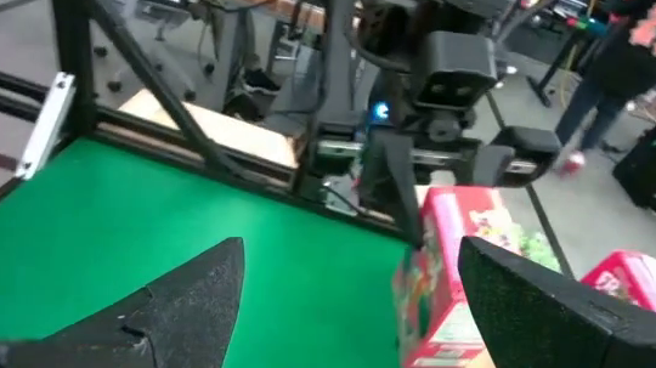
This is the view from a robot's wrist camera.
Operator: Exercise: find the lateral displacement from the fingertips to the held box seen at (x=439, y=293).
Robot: right by 2.1 in
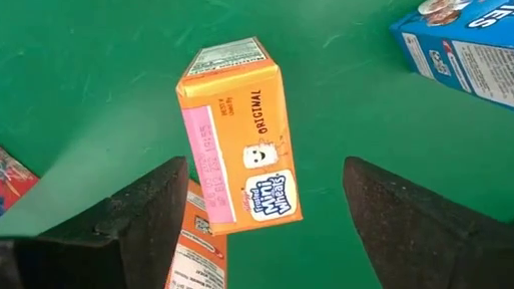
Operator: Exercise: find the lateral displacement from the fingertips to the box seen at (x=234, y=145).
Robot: left by 0.4 in
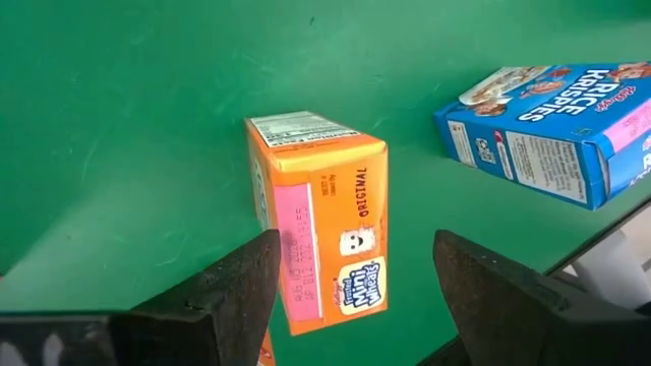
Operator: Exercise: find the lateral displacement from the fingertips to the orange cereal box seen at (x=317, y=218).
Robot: left by 0.5 in
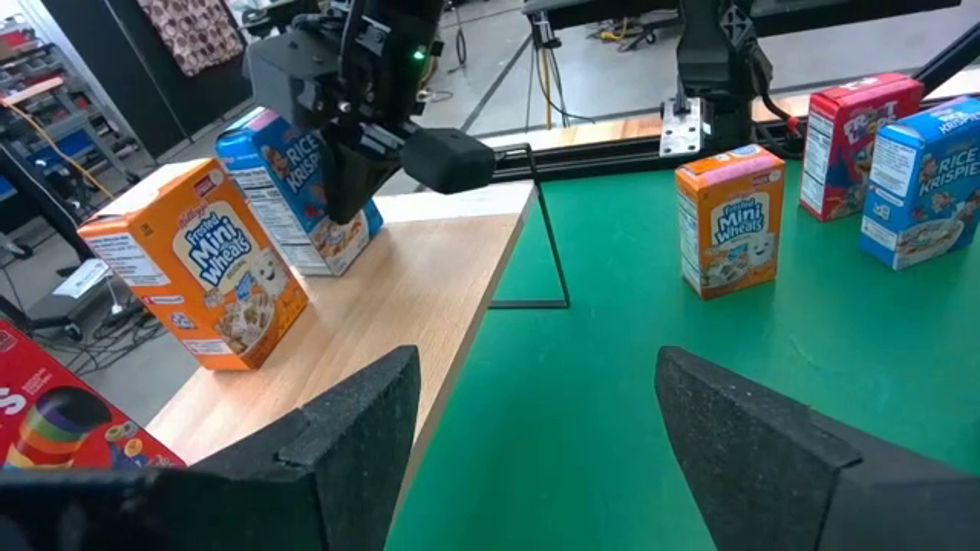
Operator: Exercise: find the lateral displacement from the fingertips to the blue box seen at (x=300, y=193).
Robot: left by 6.0 in
